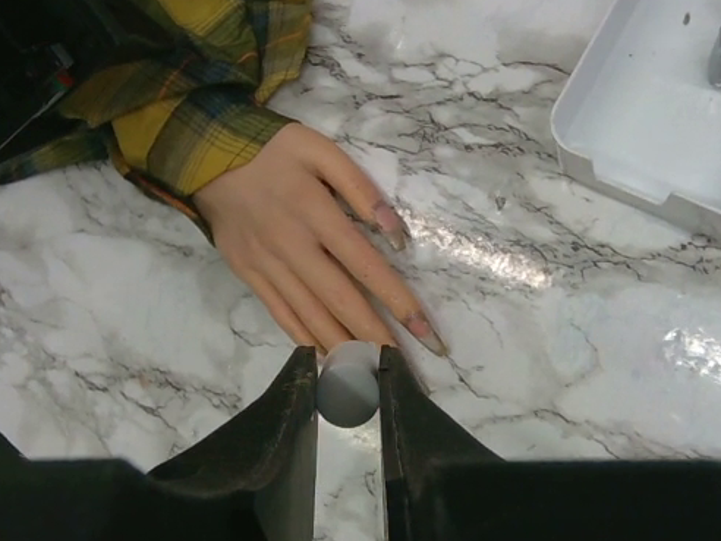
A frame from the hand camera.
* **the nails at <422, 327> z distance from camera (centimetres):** 27.1
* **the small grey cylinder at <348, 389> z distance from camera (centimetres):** 12.5
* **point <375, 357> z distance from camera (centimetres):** 13.5
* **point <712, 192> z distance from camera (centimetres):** 24.2
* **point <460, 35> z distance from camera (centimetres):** 30.1
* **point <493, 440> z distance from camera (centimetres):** 26.3
